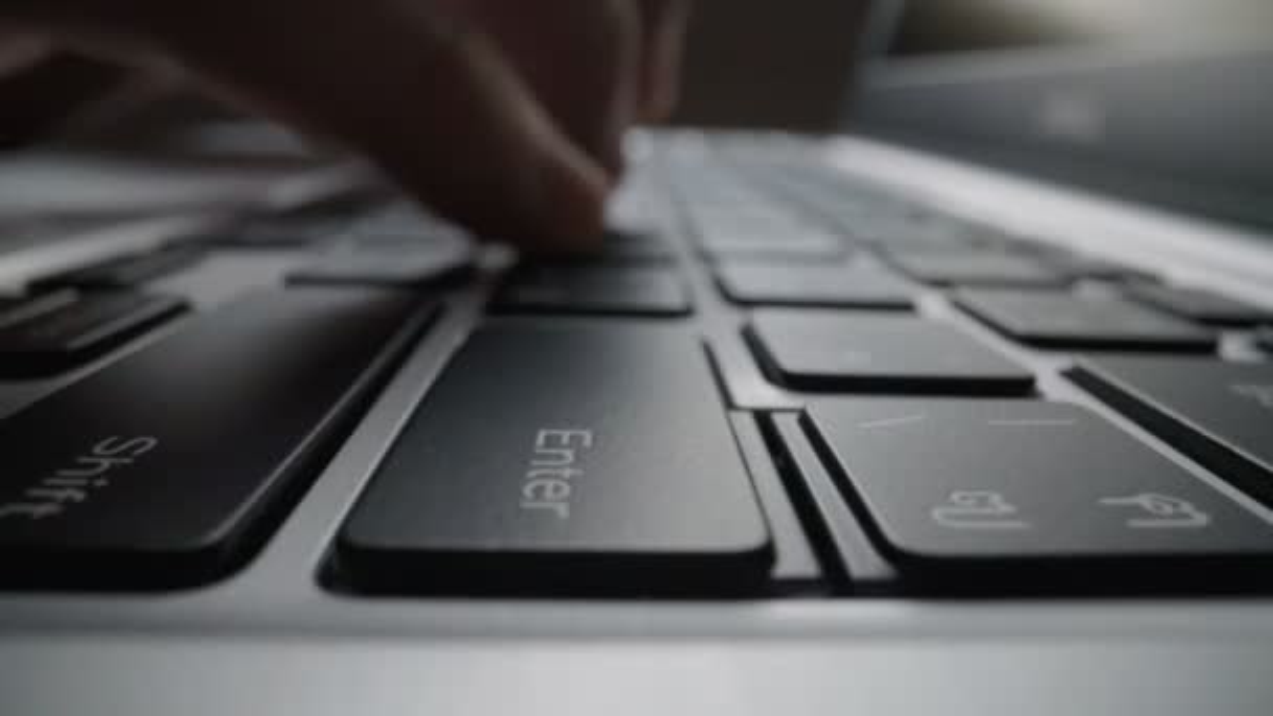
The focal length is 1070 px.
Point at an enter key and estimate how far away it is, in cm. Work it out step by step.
Position in the image: (564, 472)
Edges: (363, 497), (740, 455)
Size in the image = √((740 - 363)² + (497 - 455)²) = 379 px
Real size ≈ 1.6 cm
Depth = focal length × real size / size in the image = 1070 × 1.6 / 379 = 4.5 cm
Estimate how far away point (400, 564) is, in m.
0.04
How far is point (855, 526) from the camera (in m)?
0.04
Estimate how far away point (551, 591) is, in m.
0.04
